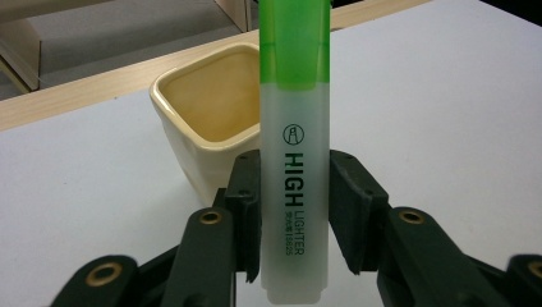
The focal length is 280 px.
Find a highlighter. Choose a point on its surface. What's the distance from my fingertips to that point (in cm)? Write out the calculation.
Where the fingertips would meet: pixel (294, 172), depth ≈ 11.4 cm
Highlighter: pixel (294, 19), depth ≈ 8.3 cm
Ahead = object depth - fingertip depth = 8.3 - 11.4 = -3.1 cm
Right of the fingertips ≈ -0.3 cm
Down from the fingertips ≈ -4.8 cm
Total distance = sqrt(ahead^2 + right^2 + down^2) = sqrt((-3.1)^2 + (-0.3)^2 + (-4.8)^2) = 5.7 cm
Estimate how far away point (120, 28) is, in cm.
178.7
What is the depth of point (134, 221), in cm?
23.7
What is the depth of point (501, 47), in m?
0.401
